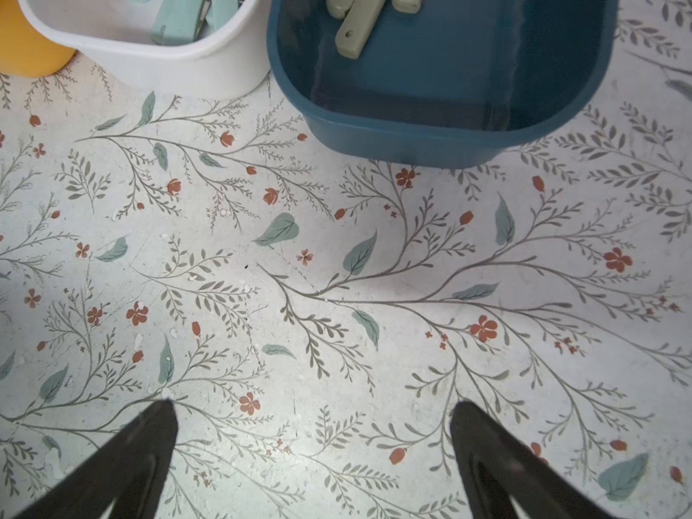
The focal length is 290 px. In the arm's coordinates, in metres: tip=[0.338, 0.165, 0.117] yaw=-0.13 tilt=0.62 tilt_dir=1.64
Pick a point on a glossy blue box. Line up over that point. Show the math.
Glossy blue box: pixel (419, 134)
Going straight down, the gripper lands at: (336, 357)
Gap right in the image ≈ 0.044 m
Gap up in the image ≈ 0.111 m
Image right, in the arm's axes = (cos(yaw), sin(yaw)) = (cos(-0.13), sin(-0.13)) = (0.992, -0.130)
Image up, in the arm's axes = (-sin(yaw), cos(yaw)) = (0.130, 0.992)
Move = gap right · image right + gap up · image up = 0.044 · (0.992, -0.130) + 0.111 · (0.130, 0.992) = (0.058, 0.104) m
New position = tip + move = (0.338, 0.165) + (0.058, 0.104) = (0.396, 0.269) m
Distance to move = √(0.058² + 0.104²) = 0.119 m
Lined up before the move (within 0.02 m)? 0.119 ≥ 0.02, so no
